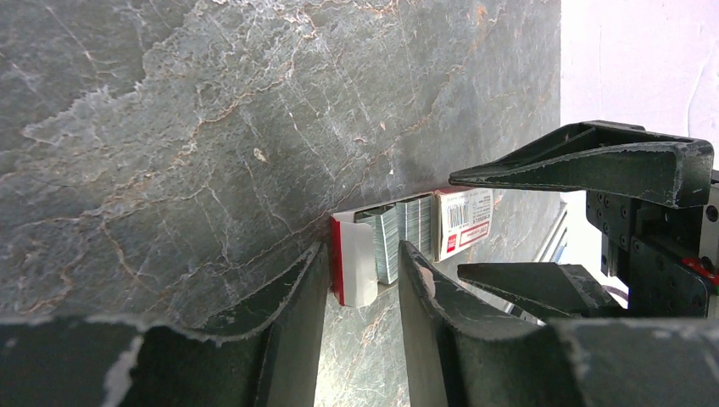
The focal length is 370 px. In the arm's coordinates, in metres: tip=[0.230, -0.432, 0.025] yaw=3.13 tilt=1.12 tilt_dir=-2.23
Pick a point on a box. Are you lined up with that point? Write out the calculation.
Box: pixel (463, 203)
Spot straight below the gripper: (357, 249)
Error right in the image ≈ 0.091 m
Error up in the image ≈ 0.013 m
Image right, in the arm's axes = (cos(yaw), sin(yaw)) = (cos(3.13), sin(3.13)) = (-1.000, 0.012)
Image up, in the arm's axes = (-sin(yaw), cos(yaw)) = (-0.012, -1.000)
Move = error right × image right + error up × image up = 0.091 × (-1.000, 0.012) + 0.013 × (-0.012, -1.000) = (-0.091, -0.012) m
Target = tip + move = (0.230, -0.432) + (-0.091, -0.012) = (0.139, -0.444) m
Distance to move = √((-0.091)² + (-0.012)²) = 0.092 m
Lined up (within 0.02 m)? 0.092 ≥ 0.02, so no
